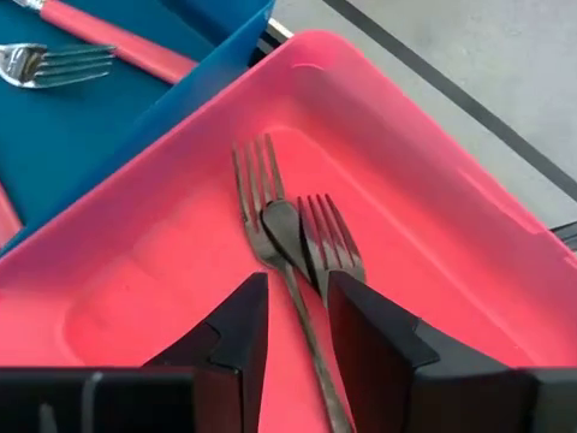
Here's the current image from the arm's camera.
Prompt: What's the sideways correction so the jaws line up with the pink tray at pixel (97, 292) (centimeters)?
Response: 9.1cm to the left

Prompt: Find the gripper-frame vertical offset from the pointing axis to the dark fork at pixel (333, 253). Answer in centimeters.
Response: 3.2cm down

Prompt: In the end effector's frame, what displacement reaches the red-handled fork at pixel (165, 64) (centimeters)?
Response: 6.6cm to the left, 6.1cm up, 13.5cm forward

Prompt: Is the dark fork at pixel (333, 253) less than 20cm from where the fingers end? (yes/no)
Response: Yes

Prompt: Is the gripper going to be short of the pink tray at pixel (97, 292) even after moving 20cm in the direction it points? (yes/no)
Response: No

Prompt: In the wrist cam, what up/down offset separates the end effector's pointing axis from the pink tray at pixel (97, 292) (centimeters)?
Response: 4.3cm down

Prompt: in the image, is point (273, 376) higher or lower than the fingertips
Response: Lower

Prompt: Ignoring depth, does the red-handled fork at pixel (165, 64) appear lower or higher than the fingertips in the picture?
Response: Higher

